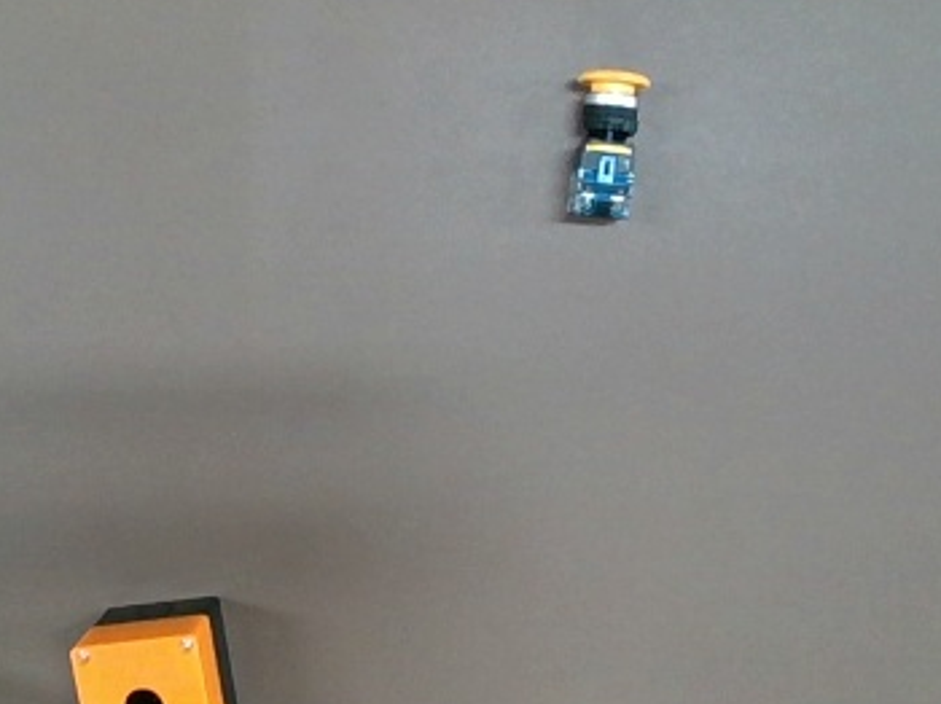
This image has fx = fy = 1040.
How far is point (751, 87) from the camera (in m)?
0.58
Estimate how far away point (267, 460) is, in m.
0.62
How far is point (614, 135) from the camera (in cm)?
56.0
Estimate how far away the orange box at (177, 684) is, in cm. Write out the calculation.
Physical size ≈ 8.5 cm
Edges: (80, 701), (231, 676)
Apparent size = √((231 - 80)² + (701 - 676)²) = 153 px
Distance from the camera = focal length · physical size / apparent size = 1040 · 8.5 / 153 = 57.8 cm
